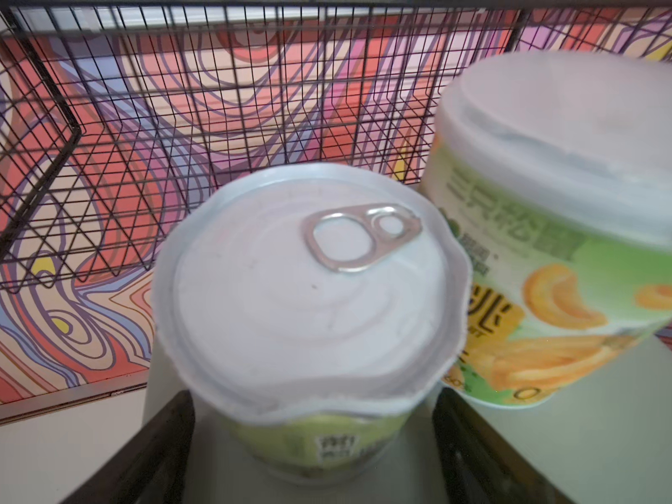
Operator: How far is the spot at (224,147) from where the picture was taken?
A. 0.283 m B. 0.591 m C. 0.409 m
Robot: A
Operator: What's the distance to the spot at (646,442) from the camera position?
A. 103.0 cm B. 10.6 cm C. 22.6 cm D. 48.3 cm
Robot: B
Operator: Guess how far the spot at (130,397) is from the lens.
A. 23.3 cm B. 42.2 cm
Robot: B
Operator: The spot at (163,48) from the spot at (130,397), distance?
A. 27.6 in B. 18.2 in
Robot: B
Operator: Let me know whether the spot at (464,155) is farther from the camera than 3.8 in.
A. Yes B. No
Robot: B
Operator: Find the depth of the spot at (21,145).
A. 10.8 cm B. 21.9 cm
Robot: B
